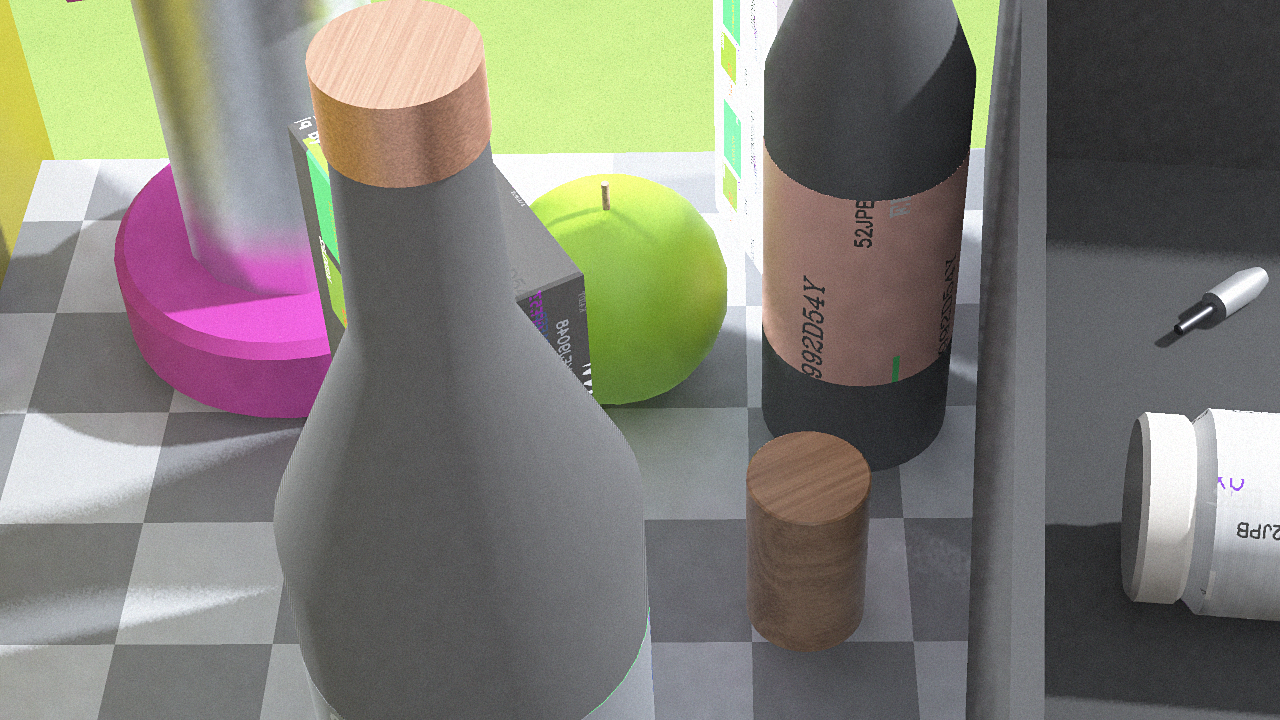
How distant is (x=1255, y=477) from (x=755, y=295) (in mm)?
204

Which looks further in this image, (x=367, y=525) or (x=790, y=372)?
(x=790, y=372)

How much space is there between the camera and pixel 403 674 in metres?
0.43

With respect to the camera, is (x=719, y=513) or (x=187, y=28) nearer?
(x=187, y=28)

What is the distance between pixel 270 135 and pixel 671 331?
13.7 centimetres

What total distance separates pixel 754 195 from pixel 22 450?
0.843 feet

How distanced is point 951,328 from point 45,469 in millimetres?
295

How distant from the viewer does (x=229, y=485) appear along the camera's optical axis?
0.71 metres

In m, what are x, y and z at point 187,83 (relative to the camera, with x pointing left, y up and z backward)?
(0.136, 0.083, -0.661)

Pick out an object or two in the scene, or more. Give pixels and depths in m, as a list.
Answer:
- bottle [449,426]: 0.408 m
- cylinder [807,540]: 0.615 m

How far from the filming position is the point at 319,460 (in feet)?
1.40

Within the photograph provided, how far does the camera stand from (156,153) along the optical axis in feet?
7.29

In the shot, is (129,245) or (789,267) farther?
(129,245)

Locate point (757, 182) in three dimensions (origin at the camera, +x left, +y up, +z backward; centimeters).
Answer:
(-3.9, 6.0, -74.0)

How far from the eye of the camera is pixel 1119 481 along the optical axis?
0.69m

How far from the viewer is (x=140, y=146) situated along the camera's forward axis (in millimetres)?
2231

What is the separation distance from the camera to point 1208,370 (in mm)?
723

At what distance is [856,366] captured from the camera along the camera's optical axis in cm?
66.7
